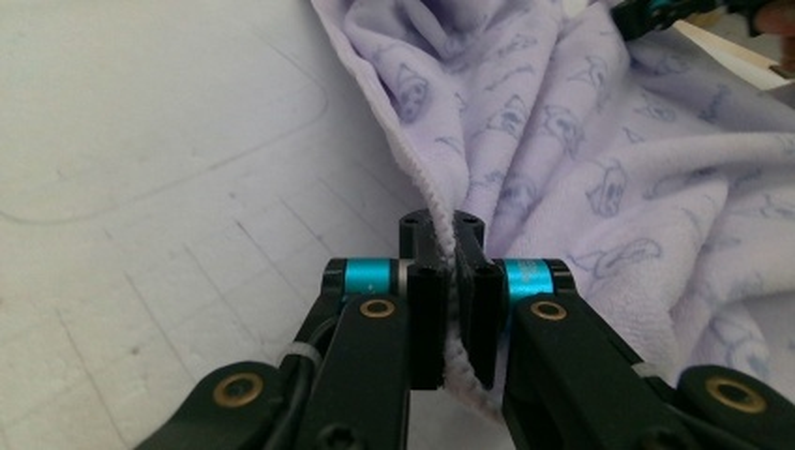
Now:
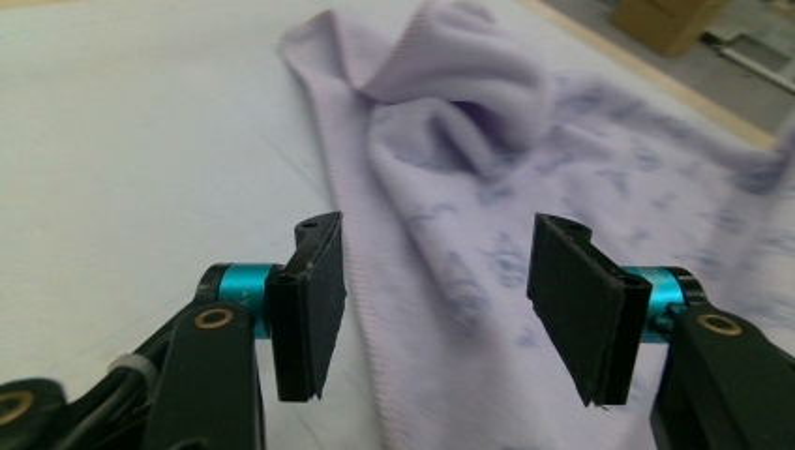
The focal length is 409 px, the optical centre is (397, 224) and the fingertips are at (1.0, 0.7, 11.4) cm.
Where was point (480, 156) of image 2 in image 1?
[437, 36]
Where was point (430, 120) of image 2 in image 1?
[395, 6]
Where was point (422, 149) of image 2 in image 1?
[393, 31]
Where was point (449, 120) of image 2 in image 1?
[407, 5]
